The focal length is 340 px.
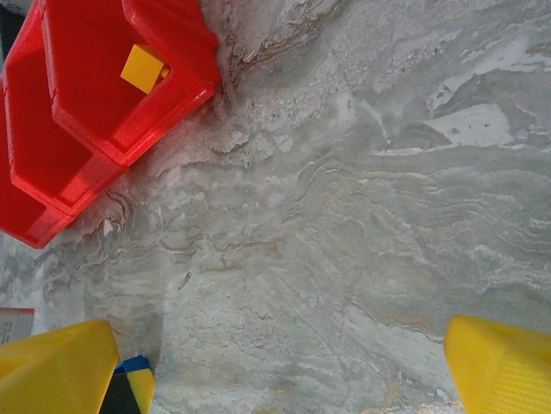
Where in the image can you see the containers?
(86,163)

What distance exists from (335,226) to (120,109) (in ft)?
0.722

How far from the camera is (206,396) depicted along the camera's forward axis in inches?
10.53

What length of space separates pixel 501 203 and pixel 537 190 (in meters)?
0.014

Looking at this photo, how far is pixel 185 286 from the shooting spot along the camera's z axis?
11.29 inches

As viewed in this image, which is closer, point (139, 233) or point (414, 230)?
point (414, 230)

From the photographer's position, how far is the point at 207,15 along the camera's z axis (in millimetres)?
278

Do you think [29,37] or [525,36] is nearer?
[525,36]

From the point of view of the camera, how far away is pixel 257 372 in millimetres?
235

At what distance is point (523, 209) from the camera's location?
0.471 ft

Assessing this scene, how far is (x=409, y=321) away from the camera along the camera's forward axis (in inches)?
6.78

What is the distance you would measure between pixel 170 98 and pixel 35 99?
23.3 centimetres

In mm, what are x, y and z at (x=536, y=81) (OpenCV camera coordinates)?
(111, -54, 142)

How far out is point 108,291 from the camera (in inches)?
14.67

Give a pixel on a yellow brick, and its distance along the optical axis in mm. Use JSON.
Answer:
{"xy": [142, 65], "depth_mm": 288}

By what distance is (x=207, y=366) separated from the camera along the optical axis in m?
0.267

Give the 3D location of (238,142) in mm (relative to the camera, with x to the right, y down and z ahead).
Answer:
(-28, -48, 251)

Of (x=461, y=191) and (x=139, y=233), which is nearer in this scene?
(x=461, y=191)
